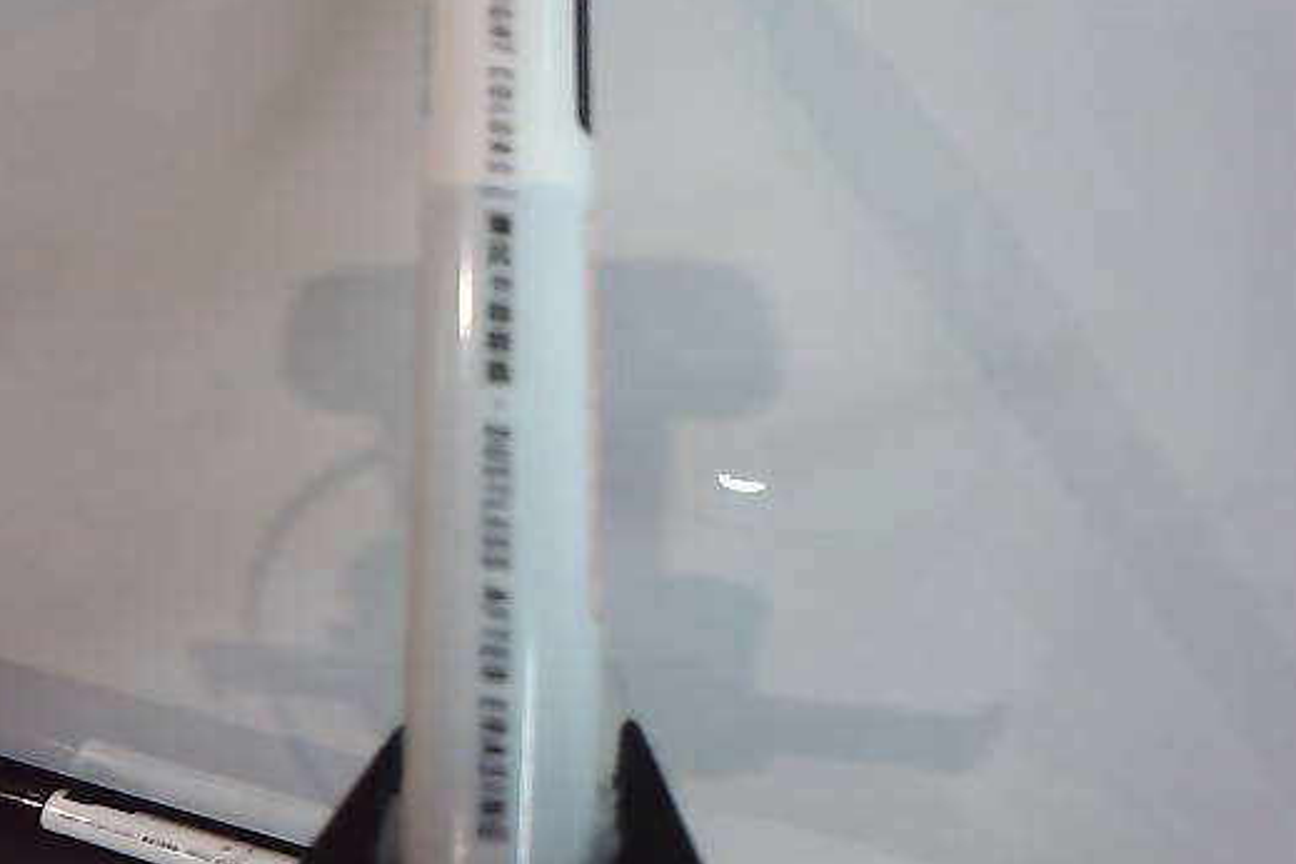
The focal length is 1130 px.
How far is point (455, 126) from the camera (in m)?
0.09
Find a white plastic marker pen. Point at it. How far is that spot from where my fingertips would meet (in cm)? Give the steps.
Where the fingertips would meet: pixel (522, 748), depth ≈ 9.6 cm
White plastic marker pen: pixel (500, 685), depth ≈ 8.2 cm
Ahead = object depth − fingertip depth = 8.2 − 9.6 = -1.4 cm
Right of the fingertips ≈ 0.0 cm
Down from the fingertips ≈ -1.0 cm
Straight-line distance = √(ahead² + right² + down²) = √((-1.4)² + 0.0² + (-1.0)²) = 1.7 cm
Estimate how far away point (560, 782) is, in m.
0.08
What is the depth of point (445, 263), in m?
0.09
